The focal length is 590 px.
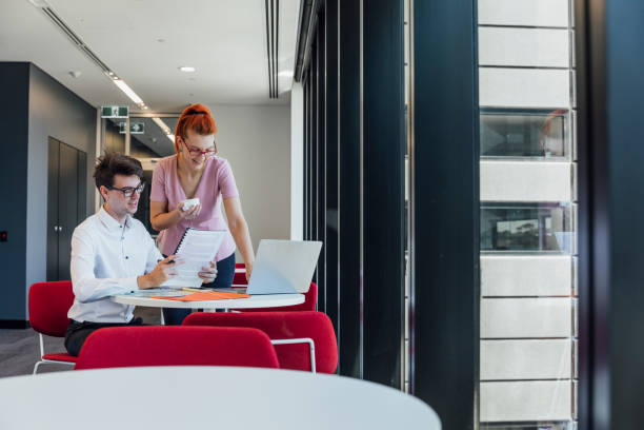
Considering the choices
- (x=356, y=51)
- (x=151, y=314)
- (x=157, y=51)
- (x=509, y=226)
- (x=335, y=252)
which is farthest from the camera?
(x=151, y=314)

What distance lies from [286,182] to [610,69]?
919 centimetres

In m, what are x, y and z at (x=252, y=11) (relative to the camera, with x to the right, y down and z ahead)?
(-0.66, -1.93, 5.58)

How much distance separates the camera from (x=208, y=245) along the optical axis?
92.3 inches

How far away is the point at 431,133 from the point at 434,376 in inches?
26.9

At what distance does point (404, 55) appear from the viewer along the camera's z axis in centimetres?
233

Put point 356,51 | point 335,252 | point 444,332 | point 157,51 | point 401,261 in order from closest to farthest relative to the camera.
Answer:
point 444,332 → point 401,261 → point 356,51 → point 335,252 → point 157,51

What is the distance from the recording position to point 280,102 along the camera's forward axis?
31.6 feet

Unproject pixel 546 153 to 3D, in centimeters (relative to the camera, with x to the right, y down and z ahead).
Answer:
(40, -11, 105)

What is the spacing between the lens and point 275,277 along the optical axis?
2416mm

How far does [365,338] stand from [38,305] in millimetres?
1521

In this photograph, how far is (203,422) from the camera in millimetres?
670

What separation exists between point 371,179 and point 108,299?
3.92ft

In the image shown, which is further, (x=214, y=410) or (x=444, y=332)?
(x=444, y=332)

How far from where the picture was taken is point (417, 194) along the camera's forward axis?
171 centimetres

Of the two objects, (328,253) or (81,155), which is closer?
(328,253)

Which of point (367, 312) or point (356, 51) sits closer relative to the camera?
point (367, 312)

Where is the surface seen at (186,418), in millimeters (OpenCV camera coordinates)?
(-155, 233, 675)

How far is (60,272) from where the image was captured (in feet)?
27.1

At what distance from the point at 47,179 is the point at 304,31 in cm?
398

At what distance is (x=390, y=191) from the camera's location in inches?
94.3

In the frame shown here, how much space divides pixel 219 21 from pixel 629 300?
5687 millimetres

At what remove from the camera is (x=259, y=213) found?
978 cm
